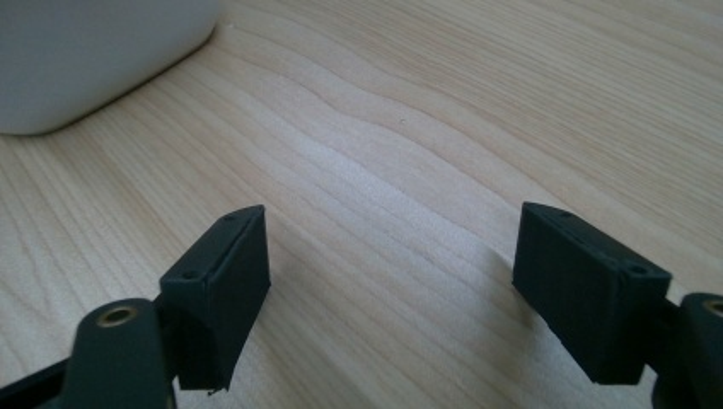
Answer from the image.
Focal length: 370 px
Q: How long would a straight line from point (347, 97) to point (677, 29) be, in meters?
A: It comes to 0.146 meters.
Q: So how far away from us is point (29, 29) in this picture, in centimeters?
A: Around 11.5 centimeters.
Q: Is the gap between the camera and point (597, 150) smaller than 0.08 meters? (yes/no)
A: no
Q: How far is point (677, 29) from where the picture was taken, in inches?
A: Point (677, 29) sits about 6.2 inches away.
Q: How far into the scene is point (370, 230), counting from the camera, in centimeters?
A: Somewhere near 11.4 centimeters.
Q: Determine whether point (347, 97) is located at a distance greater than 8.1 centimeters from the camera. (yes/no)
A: yes
